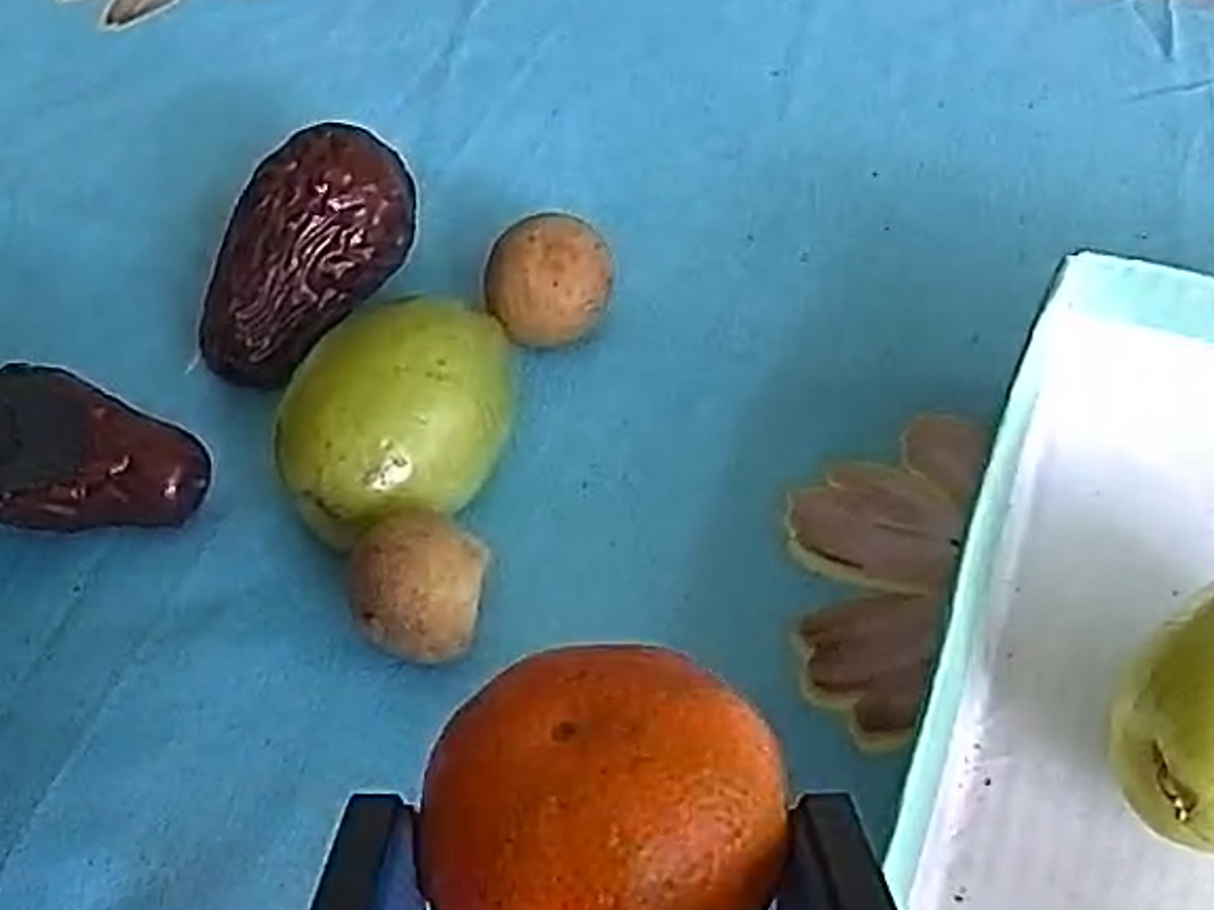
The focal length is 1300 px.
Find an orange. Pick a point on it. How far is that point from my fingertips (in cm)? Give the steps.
Where the fingertips would meet: at (598, 856), depth ≈ 12.9 cm
Orange: at (604, 835), depth ≈ 10.5 cm
Forward = object depth - fingertip depth = 10.5 - 12.9 = -2.4 cm
Right of the fingertips ≈ 0.0 cm
Down from the fingertips ≈ -0.9 cm
Distance = sqrt(forward^2 + right^2 + down^2) = sqrt((-2.4)^2 + 0.0^2 + (-0.9)^2) = 2.6 cm
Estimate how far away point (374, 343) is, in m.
0.217
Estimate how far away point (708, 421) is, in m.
0.238
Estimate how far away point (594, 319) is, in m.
0.255
